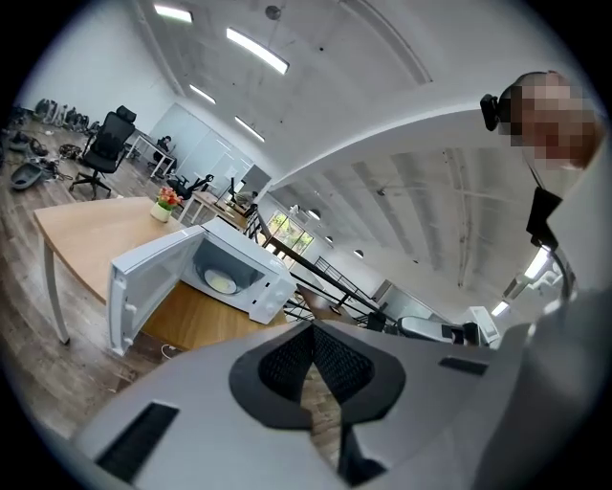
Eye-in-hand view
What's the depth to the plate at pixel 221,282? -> Approximately 1.9 feet
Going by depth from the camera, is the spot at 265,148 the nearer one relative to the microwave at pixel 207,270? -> No
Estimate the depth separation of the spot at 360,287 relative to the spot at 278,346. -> Approximately 20.7 feet
